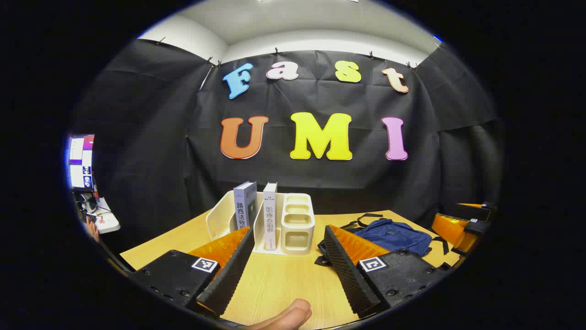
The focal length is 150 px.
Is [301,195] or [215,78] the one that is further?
[215,78]

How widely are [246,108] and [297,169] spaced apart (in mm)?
545

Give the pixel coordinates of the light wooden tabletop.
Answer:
(274, 284)

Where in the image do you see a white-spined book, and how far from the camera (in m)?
[270,215], 0.401 m

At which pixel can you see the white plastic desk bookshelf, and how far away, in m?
(297, 224), 0.387 m

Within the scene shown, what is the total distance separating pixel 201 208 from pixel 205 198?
0.306 ft

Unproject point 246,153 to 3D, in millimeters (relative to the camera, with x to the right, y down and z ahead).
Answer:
(-267, -91, 810)

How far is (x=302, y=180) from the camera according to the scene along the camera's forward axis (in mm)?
788

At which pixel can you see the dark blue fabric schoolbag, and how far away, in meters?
[396, 234], 0.362 meters

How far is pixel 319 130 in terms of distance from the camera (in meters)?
0.790

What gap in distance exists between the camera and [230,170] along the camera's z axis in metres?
0.805

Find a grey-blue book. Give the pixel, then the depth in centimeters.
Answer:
(245,205), 39.8 centimeters

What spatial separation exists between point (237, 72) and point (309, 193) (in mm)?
1130

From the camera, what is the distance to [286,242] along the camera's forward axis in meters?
0.386

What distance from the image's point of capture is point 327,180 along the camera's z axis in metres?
0.777

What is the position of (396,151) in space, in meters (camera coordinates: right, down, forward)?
(0.608, -0.106, 0.683)

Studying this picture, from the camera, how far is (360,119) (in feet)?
2.467

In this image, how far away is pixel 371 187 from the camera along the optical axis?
744 mm

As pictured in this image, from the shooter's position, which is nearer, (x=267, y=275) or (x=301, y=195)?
(x=267, y=275)

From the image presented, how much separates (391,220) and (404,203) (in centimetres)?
29.6

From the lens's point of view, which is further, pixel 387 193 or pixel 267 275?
pixel 387 193

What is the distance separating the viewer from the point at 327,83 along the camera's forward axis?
78.5cm
